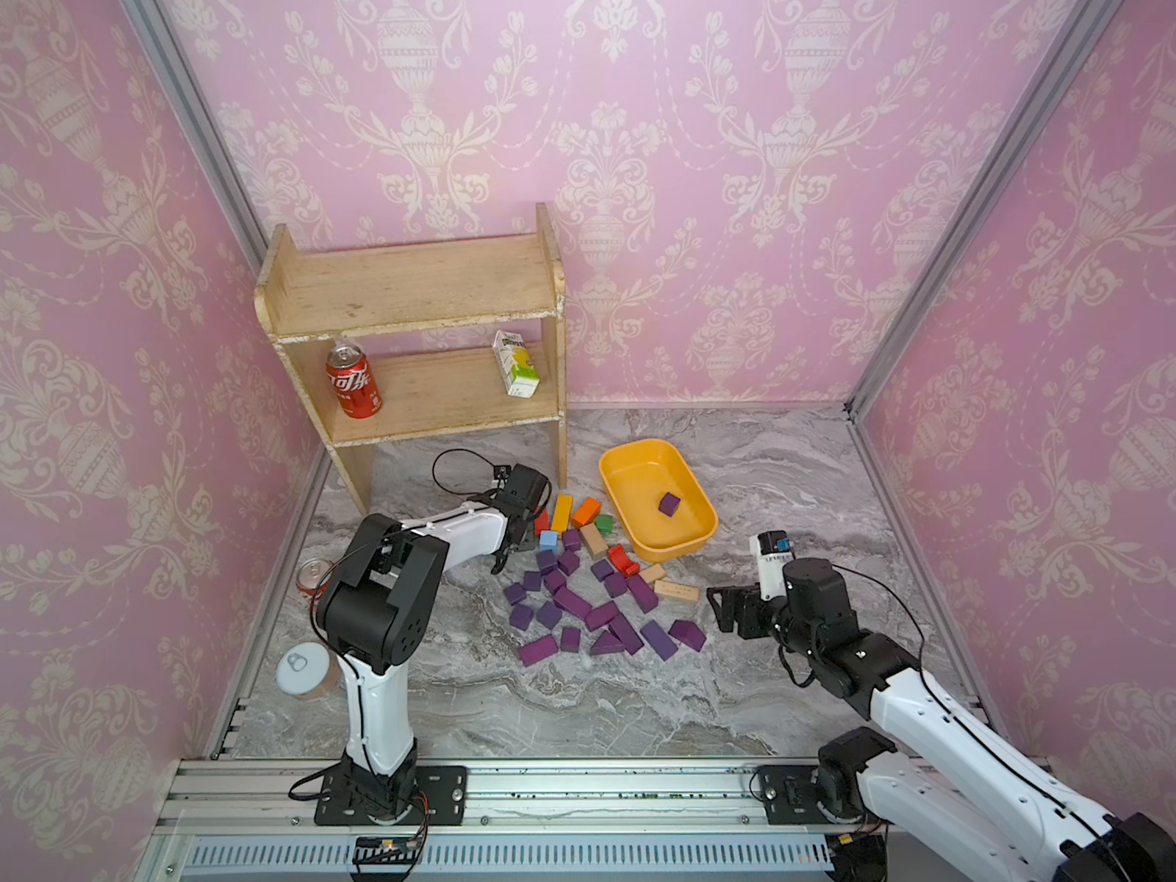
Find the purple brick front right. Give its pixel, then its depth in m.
(663, 644), 0.887 m
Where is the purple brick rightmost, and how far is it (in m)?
(688, 633), 0.880 m
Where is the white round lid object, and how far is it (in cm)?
(300, 668), 81.3 cm
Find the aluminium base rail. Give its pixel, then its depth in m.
(527, 819), 0.741 m
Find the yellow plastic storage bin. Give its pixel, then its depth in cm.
(655, 492), 105.2 cm
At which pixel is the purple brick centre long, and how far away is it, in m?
(572, 603), 0.925 m
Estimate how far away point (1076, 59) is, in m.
0.72
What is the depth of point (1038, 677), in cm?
80.1
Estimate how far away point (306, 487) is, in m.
1.15
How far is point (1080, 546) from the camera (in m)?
0.73
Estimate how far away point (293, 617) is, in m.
0.93
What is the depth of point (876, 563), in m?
0.99
